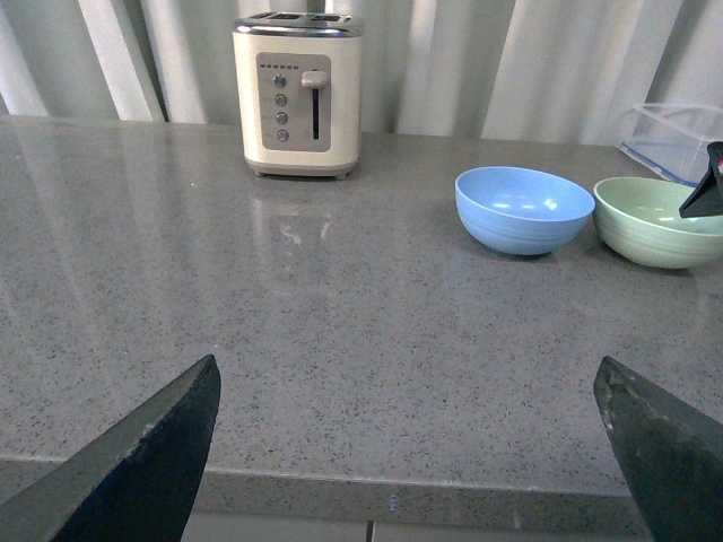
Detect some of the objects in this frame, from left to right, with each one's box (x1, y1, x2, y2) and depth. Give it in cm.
- cream toaster: [233, 12, 364, 178], 50.6 cm
- blue bowl: [455, 166, 595, 255], 48.9 cm
- light green bowl: [593, 177, 723, 269], 41.3 cm
- clear plastic container: [619, 103, 723, 186], 66.6 cm

